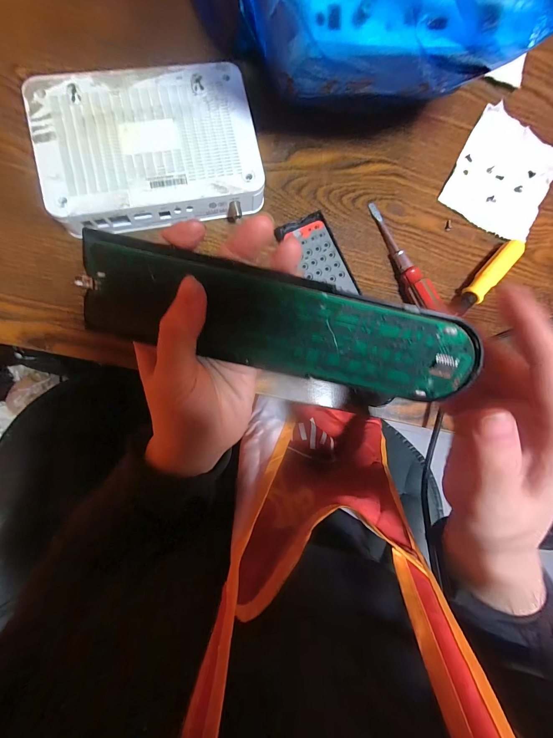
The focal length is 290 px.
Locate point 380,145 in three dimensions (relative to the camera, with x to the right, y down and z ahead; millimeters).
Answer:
(109, -234, 306)

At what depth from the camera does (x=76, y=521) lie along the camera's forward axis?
24.9 cm

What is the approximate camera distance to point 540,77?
329 millimetres

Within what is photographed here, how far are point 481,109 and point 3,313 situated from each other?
0.515 m

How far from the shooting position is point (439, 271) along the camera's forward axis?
0.999ft

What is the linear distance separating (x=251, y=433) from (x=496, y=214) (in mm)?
352

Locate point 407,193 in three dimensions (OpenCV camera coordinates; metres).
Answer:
(0.137, -0.183, 0.305)

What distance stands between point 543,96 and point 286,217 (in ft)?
1.101

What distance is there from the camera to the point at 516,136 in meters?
0.320

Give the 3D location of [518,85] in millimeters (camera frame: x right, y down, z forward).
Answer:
(268, -313, 322)

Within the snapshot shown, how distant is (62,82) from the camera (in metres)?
0.235

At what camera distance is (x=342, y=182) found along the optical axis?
0.295m

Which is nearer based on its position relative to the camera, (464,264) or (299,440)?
(464,264)

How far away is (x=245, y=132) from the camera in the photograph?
0.837ft

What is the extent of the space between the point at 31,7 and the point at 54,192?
0.193 m

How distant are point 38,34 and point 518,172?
0.488 m

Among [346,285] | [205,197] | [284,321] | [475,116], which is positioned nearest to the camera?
[284,321]

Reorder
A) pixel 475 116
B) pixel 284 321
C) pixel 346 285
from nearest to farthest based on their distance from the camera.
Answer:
pixel 284 321 → pixel 346 285 → pixel 475 116

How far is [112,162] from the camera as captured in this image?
0.779 ft

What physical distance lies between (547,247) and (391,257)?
0.184 meters

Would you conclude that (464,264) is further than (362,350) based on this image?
Yes

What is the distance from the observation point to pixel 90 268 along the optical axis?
0.452 ft

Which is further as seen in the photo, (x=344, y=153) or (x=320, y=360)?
(x=344, y=153)
